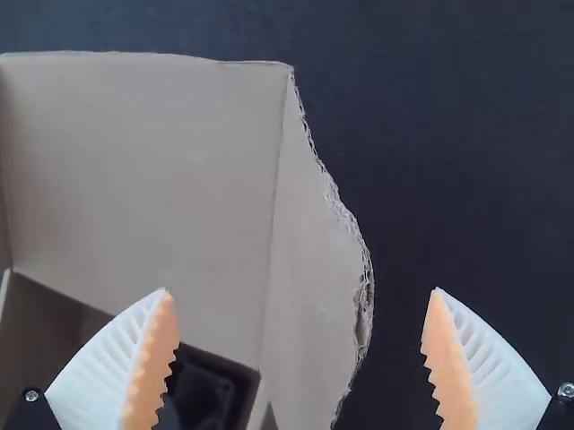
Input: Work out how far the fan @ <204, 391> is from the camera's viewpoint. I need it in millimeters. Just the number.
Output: 273
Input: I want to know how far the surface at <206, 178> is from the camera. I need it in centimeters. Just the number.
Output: 18.8
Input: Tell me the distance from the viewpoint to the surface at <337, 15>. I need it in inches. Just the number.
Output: 13.7
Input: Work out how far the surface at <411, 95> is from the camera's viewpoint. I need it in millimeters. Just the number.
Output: 320
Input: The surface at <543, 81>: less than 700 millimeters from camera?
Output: Yep
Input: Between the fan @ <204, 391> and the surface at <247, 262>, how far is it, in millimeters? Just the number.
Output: 120
